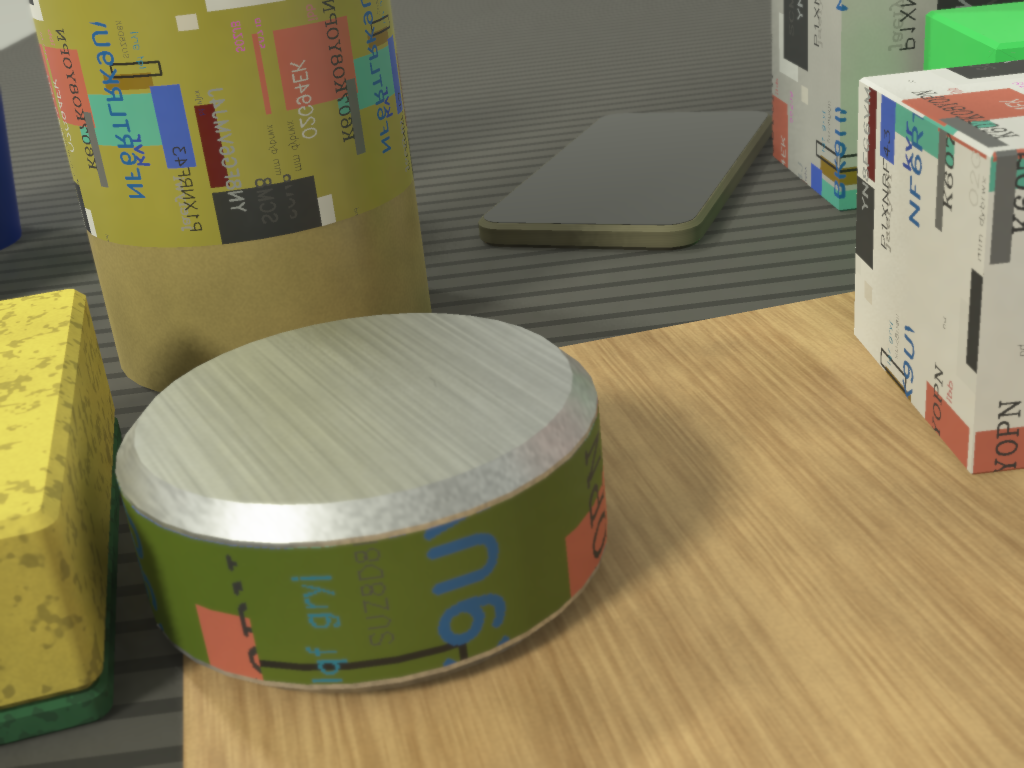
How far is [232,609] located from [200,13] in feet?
0.476

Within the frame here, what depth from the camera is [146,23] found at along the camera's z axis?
0.893ft

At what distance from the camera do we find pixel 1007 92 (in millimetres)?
251

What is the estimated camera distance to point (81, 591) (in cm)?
19.1

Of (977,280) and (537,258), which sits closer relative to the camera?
(977,280)

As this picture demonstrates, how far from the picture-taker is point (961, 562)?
8.38 inches

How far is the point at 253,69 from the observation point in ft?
0.915

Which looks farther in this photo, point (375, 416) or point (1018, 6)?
point (1018, 6)

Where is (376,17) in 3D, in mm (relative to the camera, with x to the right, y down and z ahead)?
(-33, -90, 301)

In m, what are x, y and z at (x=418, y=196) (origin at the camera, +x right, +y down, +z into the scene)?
(-0.035, -0.071, 0.465)

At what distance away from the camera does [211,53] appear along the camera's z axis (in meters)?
0.275

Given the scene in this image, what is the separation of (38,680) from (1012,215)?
0.593 ft

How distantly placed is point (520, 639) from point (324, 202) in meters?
0.139

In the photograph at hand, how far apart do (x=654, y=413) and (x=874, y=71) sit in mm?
166

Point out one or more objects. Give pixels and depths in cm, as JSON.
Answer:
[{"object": "phone", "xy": [632, 183], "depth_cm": 42.2}]

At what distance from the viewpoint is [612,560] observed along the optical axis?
224mm

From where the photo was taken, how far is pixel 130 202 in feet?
0.963

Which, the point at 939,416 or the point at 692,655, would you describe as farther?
the point at 939,416
